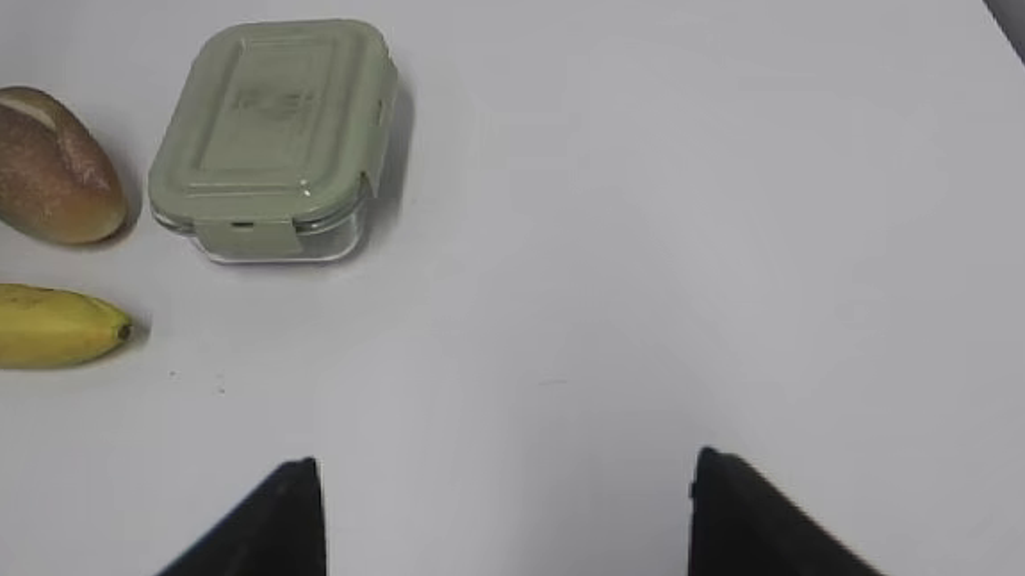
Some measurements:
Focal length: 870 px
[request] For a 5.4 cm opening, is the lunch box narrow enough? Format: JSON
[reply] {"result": false}
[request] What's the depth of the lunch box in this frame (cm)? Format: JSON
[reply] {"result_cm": 42.6}
